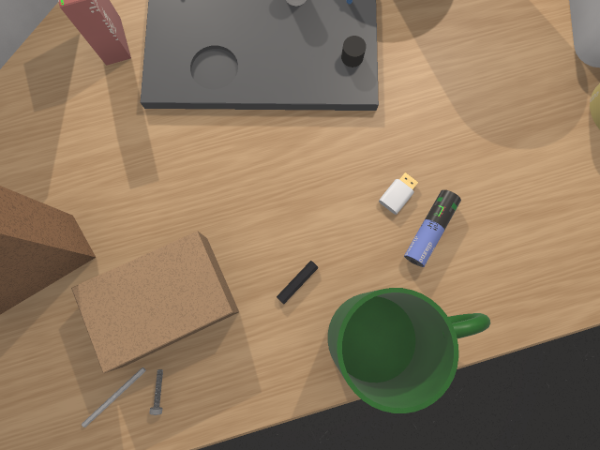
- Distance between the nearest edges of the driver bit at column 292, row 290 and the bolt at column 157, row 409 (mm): 106mm
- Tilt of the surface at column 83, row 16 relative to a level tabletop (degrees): 90 degrees
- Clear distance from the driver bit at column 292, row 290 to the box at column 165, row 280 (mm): 33mm
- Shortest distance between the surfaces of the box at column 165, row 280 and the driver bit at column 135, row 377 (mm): 7mm
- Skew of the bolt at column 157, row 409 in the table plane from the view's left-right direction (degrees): 87 degrees
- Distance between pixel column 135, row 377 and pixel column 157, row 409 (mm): 31mm
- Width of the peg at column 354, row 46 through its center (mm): 20mm
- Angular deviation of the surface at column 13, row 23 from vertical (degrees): 25 degrees
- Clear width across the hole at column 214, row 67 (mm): 42mm
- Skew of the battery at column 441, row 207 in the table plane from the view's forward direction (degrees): 31 degrees
